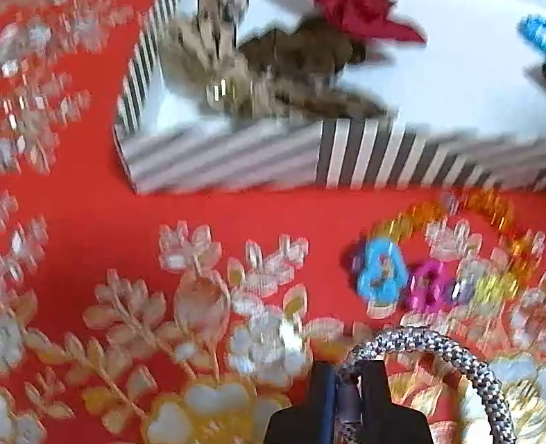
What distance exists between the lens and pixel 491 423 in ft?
0.365

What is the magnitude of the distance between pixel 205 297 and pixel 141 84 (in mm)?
100

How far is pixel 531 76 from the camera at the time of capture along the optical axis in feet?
0.773

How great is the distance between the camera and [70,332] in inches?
5.86

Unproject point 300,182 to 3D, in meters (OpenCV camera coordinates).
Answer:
(0.011, -0.016, 0.177)

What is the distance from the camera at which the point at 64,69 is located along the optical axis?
243 millimetres

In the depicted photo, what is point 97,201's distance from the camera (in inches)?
7.18

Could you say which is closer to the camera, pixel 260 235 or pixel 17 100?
pixel 260 235

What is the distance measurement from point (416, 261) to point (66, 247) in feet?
0.484

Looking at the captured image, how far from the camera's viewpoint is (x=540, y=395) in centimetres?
12.8

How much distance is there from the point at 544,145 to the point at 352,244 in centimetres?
9.2

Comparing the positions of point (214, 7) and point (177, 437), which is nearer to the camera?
point (177, 437)

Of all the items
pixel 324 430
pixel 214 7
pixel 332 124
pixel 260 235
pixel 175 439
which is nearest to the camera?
pixel 324 430

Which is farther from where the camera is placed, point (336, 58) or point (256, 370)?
point (336, 58)

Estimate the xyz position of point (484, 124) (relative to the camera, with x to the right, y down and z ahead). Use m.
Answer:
(0.111, -0.055, 0.205)

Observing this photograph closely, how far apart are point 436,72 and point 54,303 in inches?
9.10

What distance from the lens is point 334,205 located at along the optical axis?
0.582 feet

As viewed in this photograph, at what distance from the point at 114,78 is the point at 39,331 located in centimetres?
15.0

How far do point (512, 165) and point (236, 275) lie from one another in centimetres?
12.5

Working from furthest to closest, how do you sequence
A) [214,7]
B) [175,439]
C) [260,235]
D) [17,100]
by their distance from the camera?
[17,100] > [214,7] > [260,235] > [175,439]

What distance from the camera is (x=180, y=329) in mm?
149

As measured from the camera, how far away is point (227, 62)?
7.69 inches

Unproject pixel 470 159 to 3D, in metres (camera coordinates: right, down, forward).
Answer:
(0.080, -0.027, 0.161)
